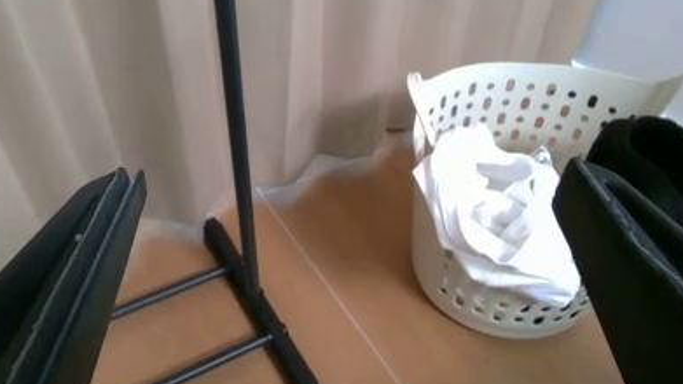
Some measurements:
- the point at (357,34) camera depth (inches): 40.8
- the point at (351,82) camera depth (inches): 43.6
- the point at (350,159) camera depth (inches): 48.9
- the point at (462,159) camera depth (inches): 29.5
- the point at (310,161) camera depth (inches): 46.8
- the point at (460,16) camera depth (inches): 45.1
